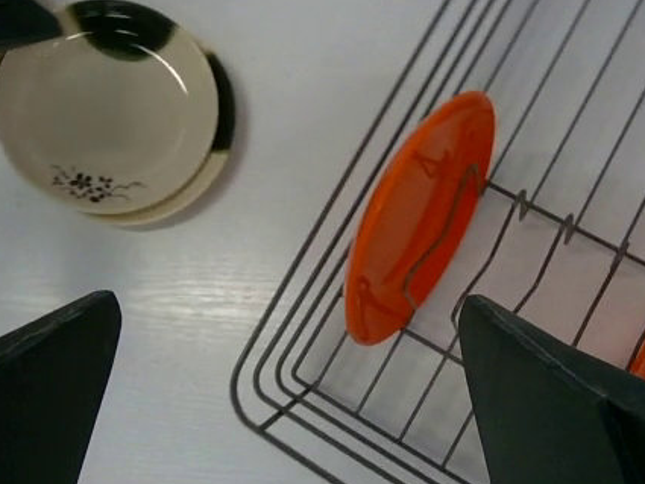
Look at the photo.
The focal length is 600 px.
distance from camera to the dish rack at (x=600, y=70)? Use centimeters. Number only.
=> 40.7
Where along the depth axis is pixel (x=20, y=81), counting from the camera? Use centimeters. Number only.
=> 42.5
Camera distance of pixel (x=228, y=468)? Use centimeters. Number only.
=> 38.8
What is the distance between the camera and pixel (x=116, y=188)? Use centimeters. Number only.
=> 42.3
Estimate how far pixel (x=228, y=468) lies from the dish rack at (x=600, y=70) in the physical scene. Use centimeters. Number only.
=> 36.5
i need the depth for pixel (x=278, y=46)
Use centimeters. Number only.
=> 43.3
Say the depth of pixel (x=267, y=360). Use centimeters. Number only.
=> 39.7
